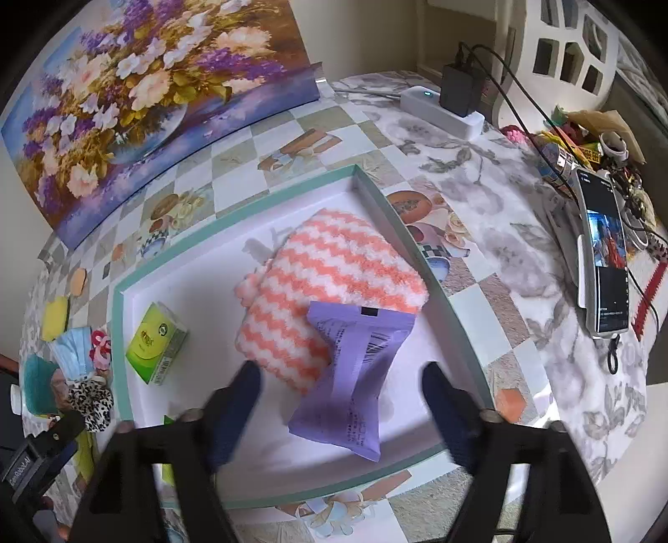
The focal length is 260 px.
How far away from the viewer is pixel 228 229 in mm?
223

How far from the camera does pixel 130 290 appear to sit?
21.9 cm

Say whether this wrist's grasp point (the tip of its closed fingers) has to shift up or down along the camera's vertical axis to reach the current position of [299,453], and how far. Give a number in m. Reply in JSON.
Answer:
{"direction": "down", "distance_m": 0.078}

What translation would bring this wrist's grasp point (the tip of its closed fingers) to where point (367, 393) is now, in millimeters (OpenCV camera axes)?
(15, 21, 11)

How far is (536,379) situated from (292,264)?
214 millimetres

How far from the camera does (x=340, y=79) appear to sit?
0.352 meters

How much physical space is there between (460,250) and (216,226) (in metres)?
0.220

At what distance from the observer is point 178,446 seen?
0.055 m

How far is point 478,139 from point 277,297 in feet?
1.022

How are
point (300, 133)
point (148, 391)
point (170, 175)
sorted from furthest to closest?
point (170, 175) → point (300, 133) → point (148, 391)

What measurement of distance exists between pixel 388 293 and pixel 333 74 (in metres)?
0.452

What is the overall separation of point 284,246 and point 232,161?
18.8 centimetres

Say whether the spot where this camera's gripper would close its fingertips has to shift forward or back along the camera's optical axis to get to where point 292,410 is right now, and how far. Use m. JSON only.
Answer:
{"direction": "forward", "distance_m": 0.040}

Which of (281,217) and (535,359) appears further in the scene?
(281,217)

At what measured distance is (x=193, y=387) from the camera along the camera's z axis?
0.604 ft

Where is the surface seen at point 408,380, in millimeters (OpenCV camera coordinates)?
(49, 60, 168)

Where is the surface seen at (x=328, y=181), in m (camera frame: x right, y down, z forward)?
(-0.009, -0.103, 0.219)

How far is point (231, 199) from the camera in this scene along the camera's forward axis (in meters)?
0.258

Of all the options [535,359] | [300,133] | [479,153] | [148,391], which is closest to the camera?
[535,359]

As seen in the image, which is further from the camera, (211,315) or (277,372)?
(211,315)

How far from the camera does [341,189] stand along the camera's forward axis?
0.230 m

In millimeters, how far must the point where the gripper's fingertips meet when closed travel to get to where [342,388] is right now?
12

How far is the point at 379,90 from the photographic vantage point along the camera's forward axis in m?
0.318

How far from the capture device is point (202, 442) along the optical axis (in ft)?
0.204

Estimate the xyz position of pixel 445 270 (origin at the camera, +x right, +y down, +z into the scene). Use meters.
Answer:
(0.087, -0.019, 0.195)

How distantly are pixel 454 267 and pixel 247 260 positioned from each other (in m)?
0.180
